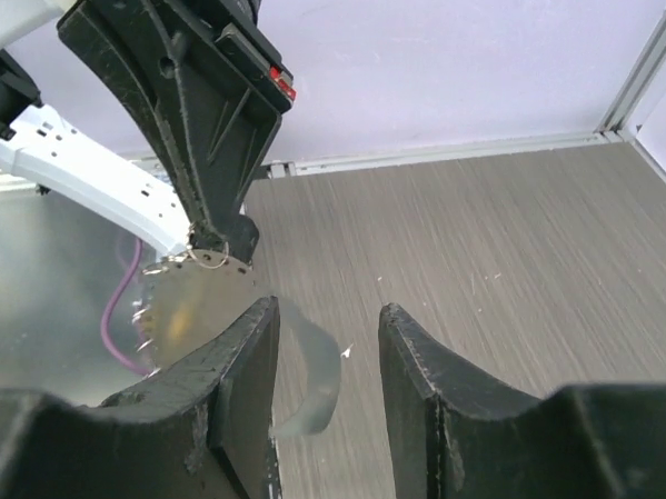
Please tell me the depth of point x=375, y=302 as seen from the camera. about 63.5 centimeters
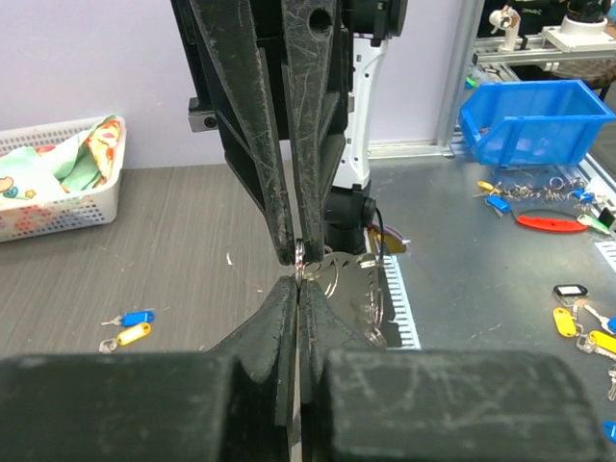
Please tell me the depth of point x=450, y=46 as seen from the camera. about 80.1 centimeters
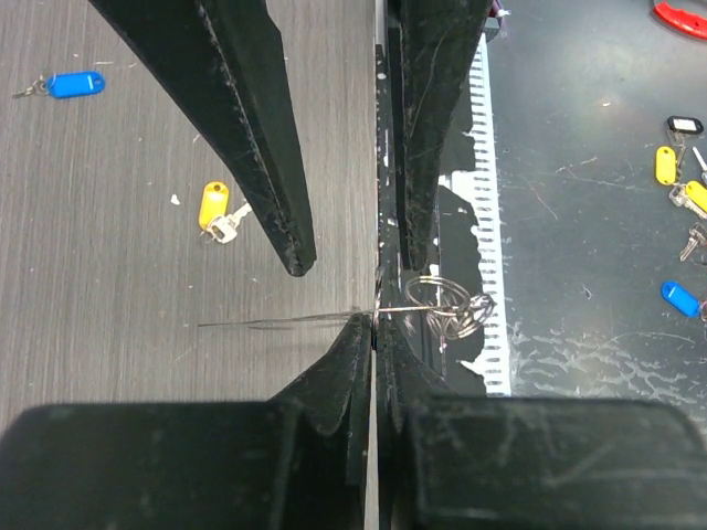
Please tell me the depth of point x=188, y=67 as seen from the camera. about 8.4 centimeters
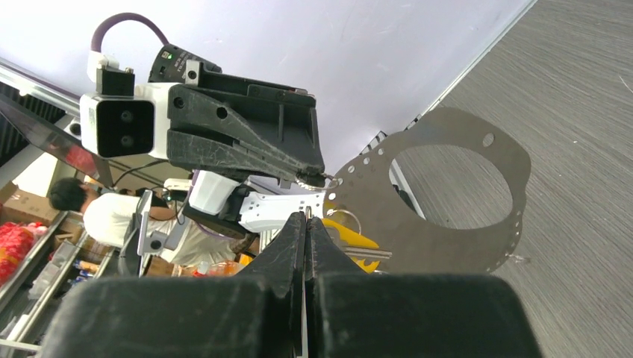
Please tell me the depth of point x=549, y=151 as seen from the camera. about 40.9 centimeters
